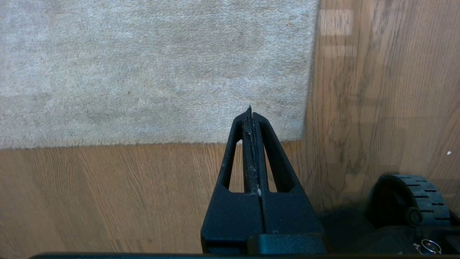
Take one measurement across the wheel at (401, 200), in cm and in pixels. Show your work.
Actual size: about 14.5 cm
Endpoints: (370, 201), (443, 199)
Size in the image = sqrt((443 - 370)^2 + (201 - 199)^2) = 73 px
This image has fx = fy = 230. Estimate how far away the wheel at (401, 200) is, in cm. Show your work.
Distance = focal length * actual size / size in the image = 230 * 14.5 / 73 = 45.7 cm
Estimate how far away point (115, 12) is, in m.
0.392
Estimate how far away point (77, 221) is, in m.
0.610
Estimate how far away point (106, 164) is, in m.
0.529
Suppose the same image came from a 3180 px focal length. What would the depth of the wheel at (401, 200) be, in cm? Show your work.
Distance = focal length * actual size / size in the image = 3180 * 14.5 / 73 = 631.6 cm
